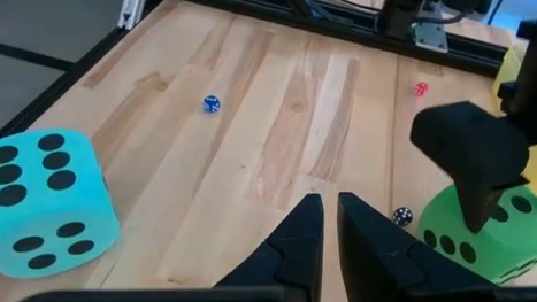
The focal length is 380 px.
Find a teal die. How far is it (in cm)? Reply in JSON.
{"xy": [41, 219], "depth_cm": 23.7}
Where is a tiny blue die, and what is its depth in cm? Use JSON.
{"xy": [213, 105], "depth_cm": 42.8}
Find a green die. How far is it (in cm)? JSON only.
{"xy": [516, 239], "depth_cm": 27.7}
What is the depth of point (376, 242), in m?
0.076
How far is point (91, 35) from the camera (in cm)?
187.9
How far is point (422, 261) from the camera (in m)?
0.068
